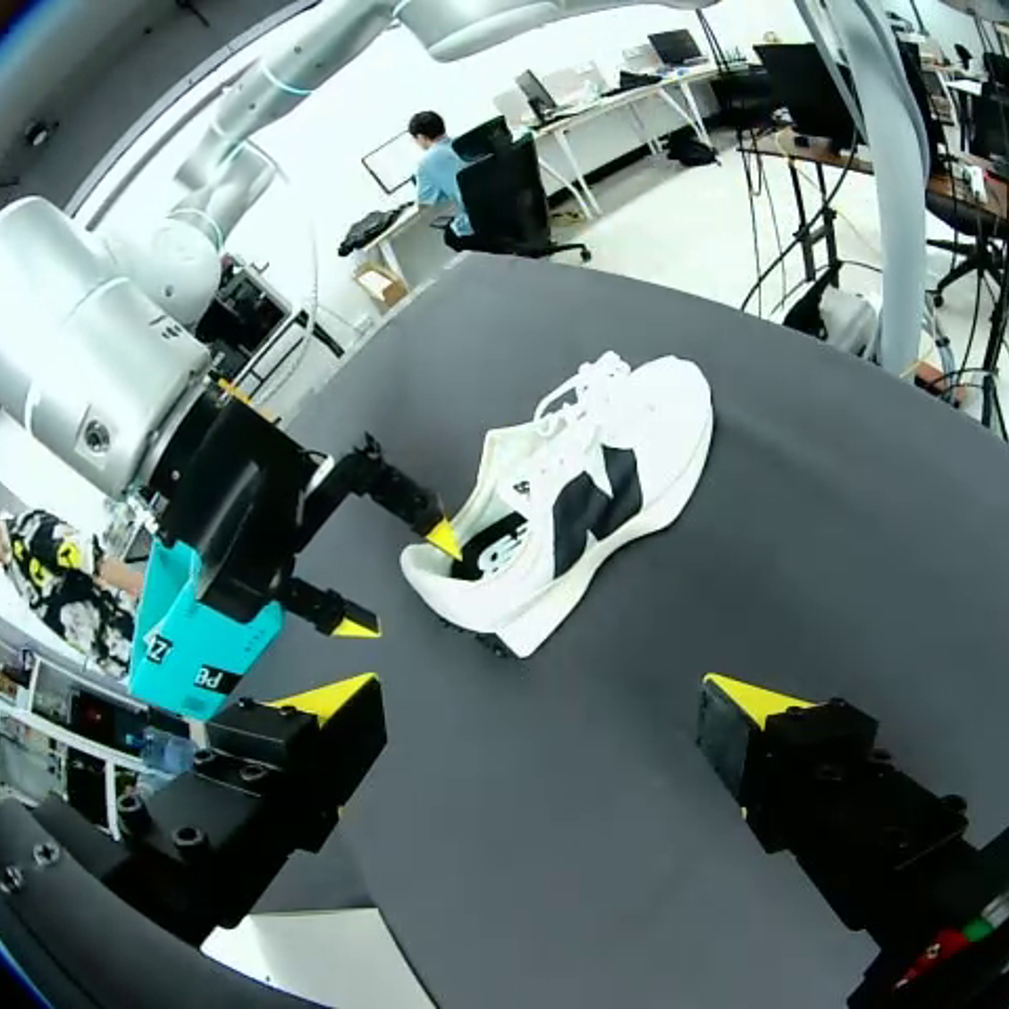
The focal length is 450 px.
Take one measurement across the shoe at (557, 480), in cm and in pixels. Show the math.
Physical size ≈ 11.9 cm
Edge pixels: (509, 429), (619, 546)
Apparent size = sqrt((619 - 509)^2 + (546 - 429)^2) = 161 px
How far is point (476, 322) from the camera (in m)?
0.690
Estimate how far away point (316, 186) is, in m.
2.081
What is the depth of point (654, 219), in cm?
222.1
